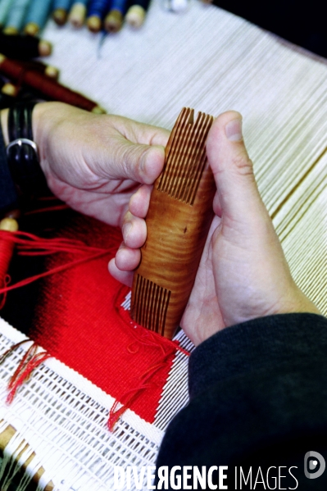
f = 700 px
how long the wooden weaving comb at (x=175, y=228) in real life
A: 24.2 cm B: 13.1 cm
B

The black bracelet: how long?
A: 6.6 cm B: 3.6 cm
A

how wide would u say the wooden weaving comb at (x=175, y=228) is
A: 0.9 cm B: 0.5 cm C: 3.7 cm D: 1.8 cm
C

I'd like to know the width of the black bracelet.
2.2 cm

